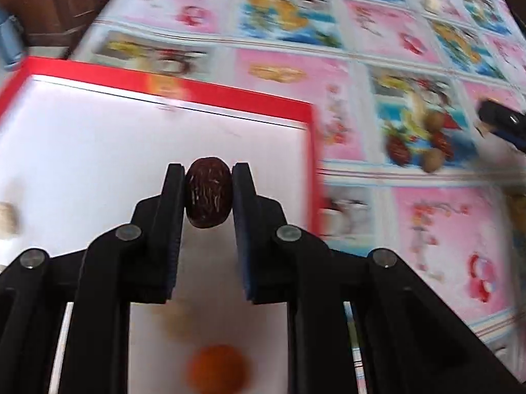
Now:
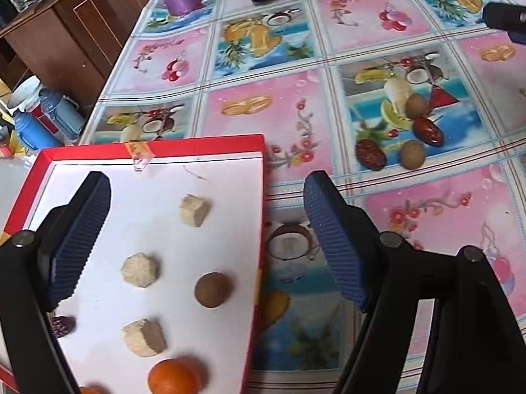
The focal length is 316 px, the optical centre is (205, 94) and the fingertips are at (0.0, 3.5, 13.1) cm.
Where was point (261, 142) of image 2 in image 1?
[309, 114]
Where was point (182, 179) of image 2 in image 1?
[213, 131]
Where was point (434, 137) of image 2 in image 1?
[447, 151]
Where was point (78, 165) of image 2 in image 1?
[72, 87]
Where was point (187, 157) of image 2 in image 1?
[225, 110]
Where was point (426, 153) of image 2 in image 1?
[441, 163]
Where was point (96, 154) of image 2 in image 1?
[101, 79]
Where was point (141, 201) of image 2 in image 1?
[160, 144]
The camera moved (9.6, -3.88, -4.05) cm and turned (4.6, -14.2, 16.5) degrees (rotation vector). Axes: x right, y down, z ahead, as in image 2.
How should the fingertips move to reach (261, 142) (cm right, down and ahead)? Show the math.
Match in image 1: (309, 114)
Lens distortion: small
Without the rotation = (309, 114) rotated by (-4.6, 14.2, -16.5) degrees = (411, 97)
Parallax in x = 411 - 261 = 150 px
Pixels from centre = 411 - 205 = 206 px
Depth = (focal length · move right - pixels from centre · move ahead) / parallax = (316 · 9.6 - 206 · (-4.05)) / 150 = (3033.6 - (-834.3)) / 150 = 3867.9 / 150 = 25.8 cm
Right of the camera ≈ 4.7 cm
Down from the camera ≈ 4.0 cm
From the fingertips = (right, down, depth) - fingertips = (4.7, 4.0, 25.8) - (0.0, 3.5, 13.1) = (4.7, 0.5, 12.7) cm
If I closed now, would that point be between the fingertips? no
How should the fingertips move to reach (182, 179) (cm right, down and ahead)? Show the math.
Match in image 1: (213, 131)
Lens distortion: small
Without the rotation = (213, 131) rotated by (-4.6, 14.2, -16.5) degrees = (308, 143)
Parallax in x = 308 - 182 = 126 px
Pixels from centre = 308 - 205 = 103 px
Depth = (focal length · move right - pixels from centre · move ahead) / parallax = (316 · 9.6 - 103 · (-4.05)) / 126 = (3033.6 - (-417.15)) / 126 = 3450.75 / 126 = 27.4 cm
Right of the camera ≈ -2.1 cm
Down from the camera ≈ 7.6 cm
From the fingertips = (right, down, depth) - fingertips = (-2.1, 7.6, 27.4) - (0.0, 3.5, 13.1) = (-2.1, 4.1, 14.3) cm
If I closed now, would that point be between the fingertips? no
